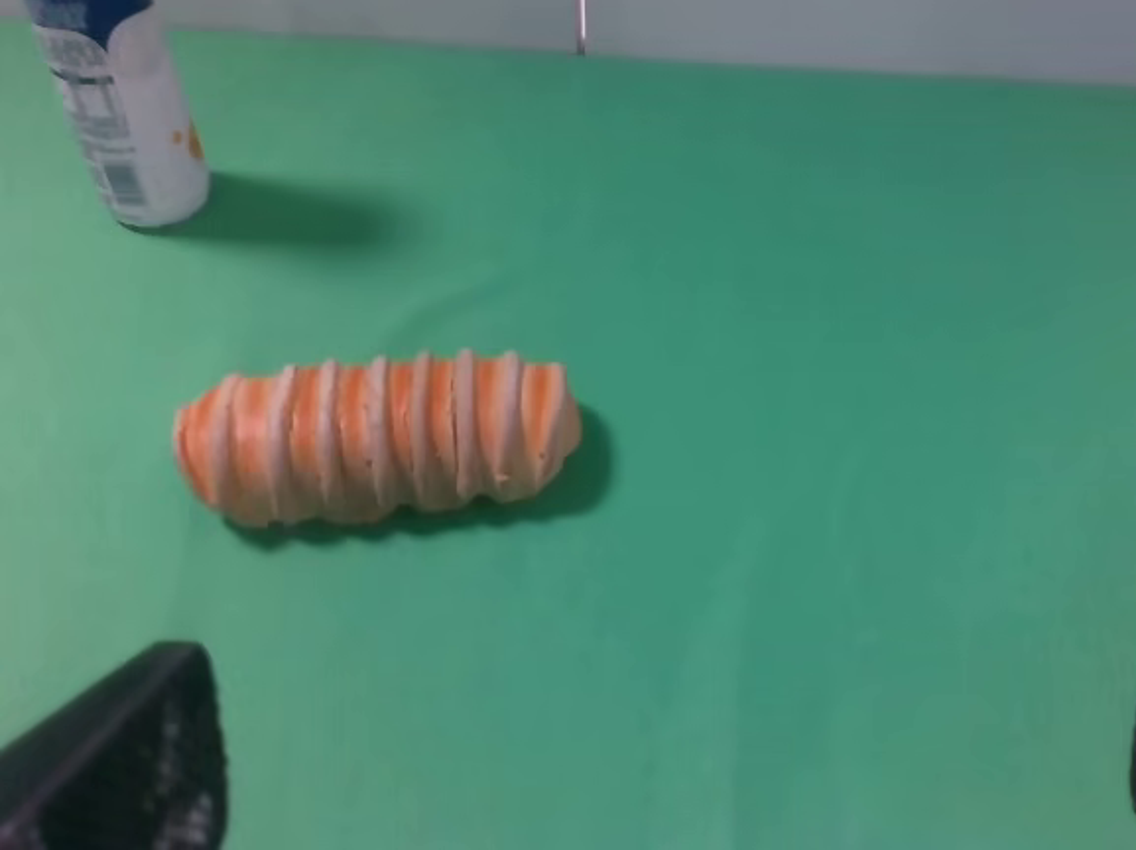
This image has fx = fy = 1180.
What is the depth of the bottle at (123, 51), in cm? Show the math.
Real span ≈ 4.9 cm
Edges: (54, 75), (164, 38)
Span in the image = sqrt((164 - 54)^2 + (75 - 38)^2) = 116 px
Distance from the camera = focal length * real span / span in the image = 1180 * 4.9 / 116 = 49.8 cm
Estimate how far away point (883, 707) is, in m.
0.390
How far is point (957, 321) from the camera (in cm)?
53.3
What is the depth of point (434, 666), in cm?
39.9
